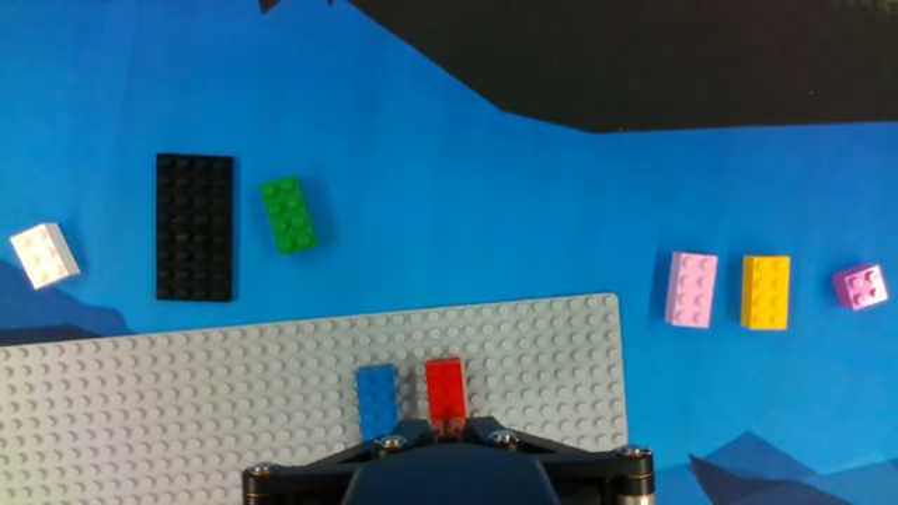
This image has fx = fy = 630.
Q: If you subtract the horizontal image position of the white block at x=38, y=244 from that of the blue block at x=379, y=414, measured from the left edge, is the result positive? Format: JSON
A: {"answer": "yes"}
Q: Suppose the gripper picks items starting from the bottom of the frame and working up. Which of the blue block at x=379, y=414 or the white block at x=38, y=244 does it pick first? Format: JSON
A: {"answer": "the blue block"}
Q: If you trim the photo inward from its right edge, which gets cut off first, the white block at x=38, y=244 or the blue block at x=379, y=414? Format: JSON
A: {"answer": "the blue block"}
Q: Picture a shutter sliding down over the image from the top. Which gets covered first: the blue block at x=379, y=414 or the white block at x=38, y=244? Format: JSON
A: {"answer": "the white block"}
